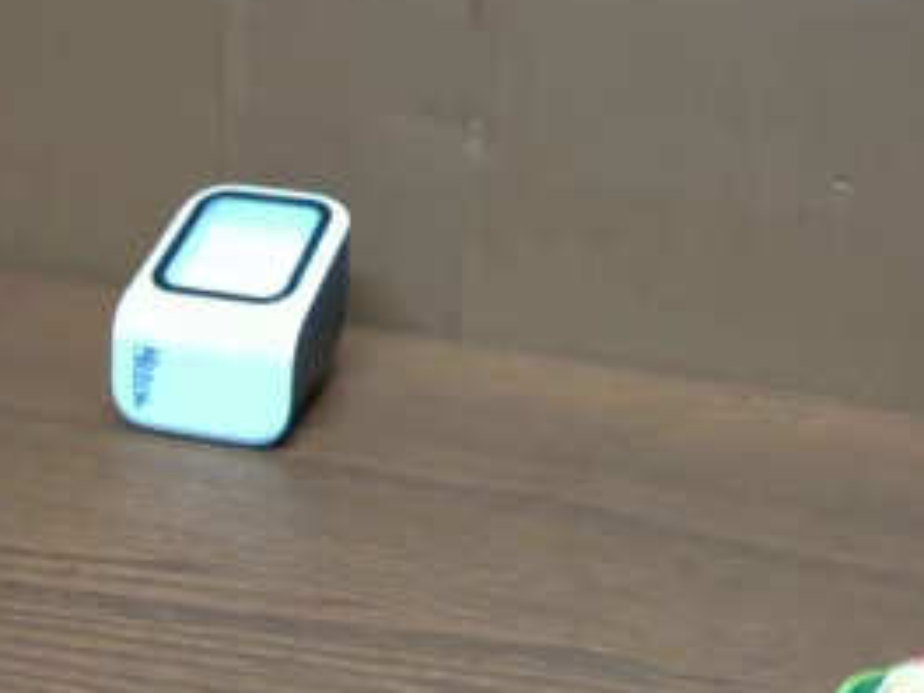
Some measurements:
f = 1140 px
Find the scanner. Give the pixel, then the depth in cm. 232,316, 52.7 cm
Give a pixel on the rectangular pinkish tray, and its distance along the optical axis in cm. can't see any rectangular pinkish tray
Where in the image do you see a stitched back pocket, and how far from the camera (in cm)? stitched back pocket not visible
